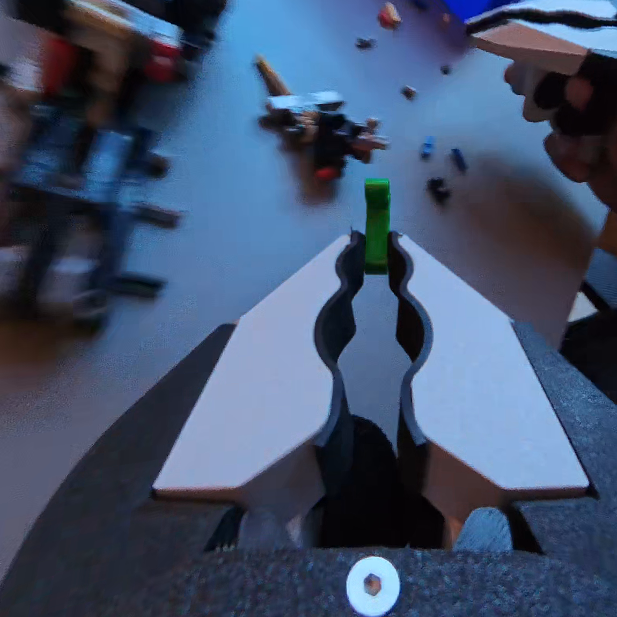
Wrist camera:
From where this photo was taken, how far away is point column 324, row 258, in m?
The camera is 0.120m from point column 324, row 258.

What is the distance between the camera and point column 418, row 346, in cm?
Its depth is about 10.0cm.

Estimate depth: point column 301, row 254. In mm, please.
About 209mm.

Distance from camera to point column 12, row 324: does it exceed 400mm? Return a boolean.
false

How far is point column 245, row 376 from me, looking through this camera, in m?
Its depth is about 0.087m.

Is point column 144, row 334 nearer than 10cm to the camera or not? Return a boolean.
false

